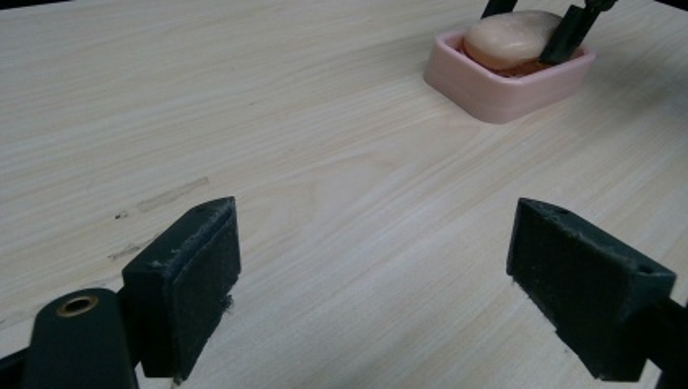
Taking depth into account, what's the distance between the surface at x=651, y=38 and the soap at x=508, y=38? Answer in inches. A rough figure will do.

Approx. 11 in.

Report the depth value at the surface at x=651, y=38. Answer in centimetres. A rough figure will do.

Approx. 39 cm.

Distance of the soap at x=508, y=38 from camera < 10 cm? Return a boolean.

False

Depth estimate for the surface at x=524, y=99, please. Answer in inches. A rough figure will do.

Approx. 10 in.

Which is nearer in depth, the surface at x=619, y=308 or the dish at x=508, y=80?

The surface at x=619, y=308.

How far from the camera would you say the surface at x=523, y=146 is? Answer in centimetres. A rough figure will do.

Approx. 25 cm.

